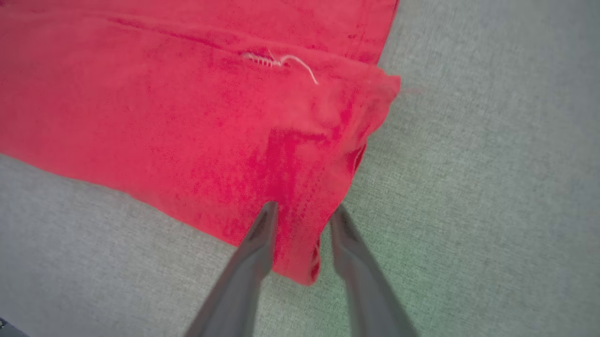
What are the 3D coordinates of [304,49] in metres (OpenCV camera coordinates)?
(0.003, -0.059, 0.113)

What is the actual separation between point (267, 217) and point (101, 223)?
10.4cm

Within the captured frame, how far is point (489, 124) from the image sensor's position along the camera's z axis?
0.404 feet

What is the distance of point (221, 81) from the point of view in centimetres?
11.7

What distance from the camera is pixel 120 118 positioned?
0.12 metres

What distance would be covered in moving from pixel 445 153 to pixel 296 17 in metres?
0.11

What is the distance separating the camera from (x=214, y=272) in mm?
120

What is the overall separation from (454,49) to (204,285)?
188 mm

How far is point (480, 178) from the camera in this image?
12.0cm

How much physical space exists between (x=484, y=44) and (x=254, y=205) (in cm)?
15.8

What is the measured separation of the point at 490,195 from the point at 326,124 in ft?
0.31

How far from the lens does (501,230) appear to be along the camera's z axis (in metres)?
0.12

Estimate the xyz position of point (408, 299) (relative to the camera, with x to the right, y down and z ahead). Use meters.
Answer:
(0.054, 0.064, 0.114)

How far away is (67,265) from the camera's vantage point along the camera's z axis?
125mm

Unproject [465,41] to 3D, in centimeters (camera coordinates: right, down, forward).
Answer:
(9.6, -7.4, 13.0)

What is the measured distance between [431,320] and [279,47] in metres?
0.15

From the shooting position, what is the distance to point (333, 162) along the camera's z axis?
10.2cm

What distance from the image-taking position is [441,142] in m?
0.12
